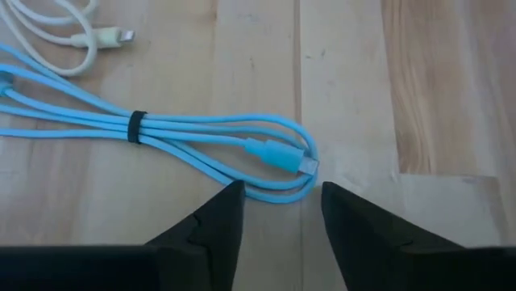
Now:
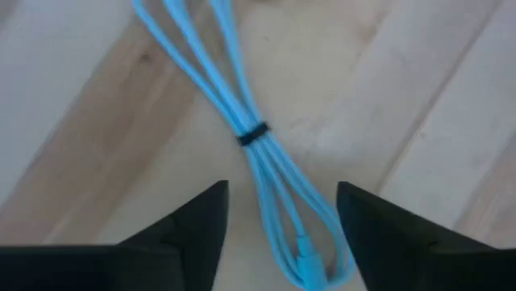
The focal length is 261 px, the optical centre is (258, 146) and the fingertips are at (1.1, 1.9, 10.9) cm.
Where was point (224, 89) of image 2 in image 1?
[96, 116]
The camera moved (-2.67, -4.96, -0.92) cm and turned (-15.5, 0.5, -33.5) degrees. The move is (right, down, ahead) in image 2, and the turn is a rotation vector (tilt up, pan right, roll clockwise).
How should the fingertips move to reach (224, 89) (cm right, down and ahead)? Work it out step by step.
Same point in image 1: (96, 116)
Lens distortion: small
Corrected for the turn = (96, 116) rotated by (15.5, -0.5, 33.5) degrees = (144, -56)
Disparity in y = -56 - 89 = -145 px
Pixels from centre = -56 - 146 = -202 px
Depth = (focal length × move down - pixels from centre × move ahead) / disparity = (261 × (-4.96) - (-202) × (-0.92)) / (-145) = (-1294.56 - 185.84) / (-145) = -1480.4 / (-145) = 10.2 cm
Right of the camera = (x - centre x) × depth / focal length = (224 - 258) × 10.2 / 261 = -1.3 cm
Down from the camera = (y - centre y) × depth / focal length = (89 - 146) × 10.2 / 261 = -2.2 cm
Offset = (right, down, depth) - fingertips = (-1.3, -2.2, 10.2) - (1.1, 1.9, 10.9) = (-2.4, -4.1, -0.7) cm
Would closing now pinch that exact spot? no
